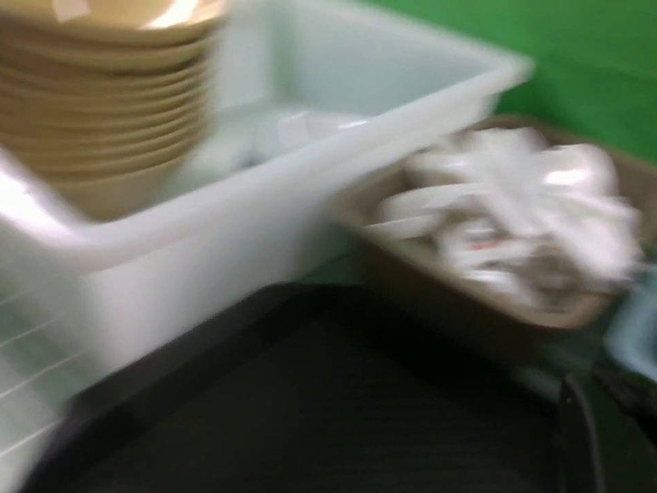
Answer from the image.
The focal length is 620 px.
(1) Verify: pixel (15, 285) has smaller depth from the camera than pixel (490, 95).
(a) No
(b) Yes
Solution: b
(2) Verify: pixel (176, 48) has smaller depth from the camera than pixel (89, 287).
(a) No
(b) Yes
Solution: a
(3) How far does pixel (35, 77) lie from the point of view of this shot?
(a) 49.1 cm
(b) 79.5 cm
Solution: a
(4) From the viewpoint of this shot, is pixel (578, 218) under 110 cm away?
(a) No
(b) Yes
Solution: b
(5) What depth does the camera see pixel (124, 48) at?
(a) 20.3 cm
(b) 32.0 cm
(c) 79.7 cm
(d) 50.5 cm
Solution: d
